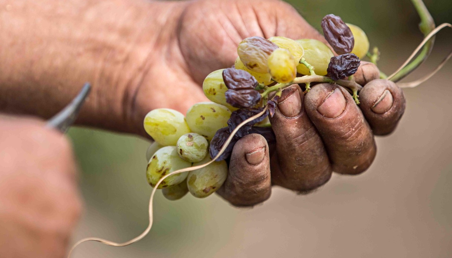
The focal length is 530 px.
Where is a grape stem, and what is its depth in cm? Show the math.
Position in the image: (316, 79)
Edges: (260, 93), (360, 85)
Size in the image = √((360 - 260)² + (93 - 85)²) = 100 px
True size ≈ 4.0 cm
Distance = focal length · true size / size in the image = 530 · 4.0 / 100 = 21.2 cm
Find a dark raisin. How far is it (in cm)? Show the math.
Position in the image: (337, 34)
Edges: (326, 16), (349, 52)
Size in the image = √((349 - 326)² + (52 - 16)²) = 43 px
True size ≈ 1.8 cm
Distance = focal length · true size / size in the image = 530 · 1.8 / 43 = 22.2 cm
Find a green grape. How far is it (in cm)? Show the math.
Position in the image: (207, 118)
Edges: (187, 122), (230, 115)
Size in the image = √((230 - 187)² + (122 - 115)²) = 44 px
True size ≈ 1.9 cm
Distance = focal length · true size / size in the image = 530 · 1.9 / 44 = 22.9 cm
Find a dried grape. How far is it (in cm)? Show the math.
Position in the image: (256, 53)
Edges: (254, 71), (257, 36)
Size in the image = √((257 - 254)² + (71 - 36)²) = 35 px
True size ≈ 1.3 cm
Distance = focal length · true size / size in the image = 530 · 1.3 / 35 = 19.7 cm
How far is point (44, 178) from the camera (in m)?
0.149
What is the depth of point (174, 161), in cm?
22.6
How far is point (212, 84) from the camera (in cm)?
21.5
